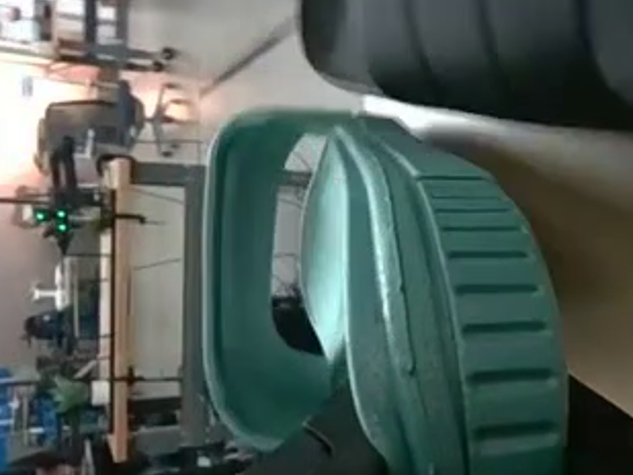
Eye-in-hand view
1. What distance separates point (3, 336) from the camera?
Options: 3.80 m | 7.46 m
3.80 m
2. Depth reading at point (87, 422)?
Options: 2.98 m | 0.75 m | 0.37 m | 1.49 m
2.98 m
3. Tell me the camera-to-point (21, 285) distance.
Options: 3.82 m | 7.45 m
3.82 m
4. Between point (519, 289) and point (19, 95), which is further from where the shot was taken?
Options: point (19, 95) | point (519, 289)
point (19, 95)
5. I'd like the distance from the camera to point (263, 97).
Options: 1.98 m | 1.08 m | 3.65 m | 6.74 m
3.65 m
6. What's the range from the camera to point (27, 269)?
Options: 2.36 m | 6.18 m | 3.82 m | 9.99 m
3.82 m
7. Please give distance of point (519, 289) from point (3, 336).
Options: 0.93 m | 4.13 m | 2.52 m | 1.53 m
4.13 m
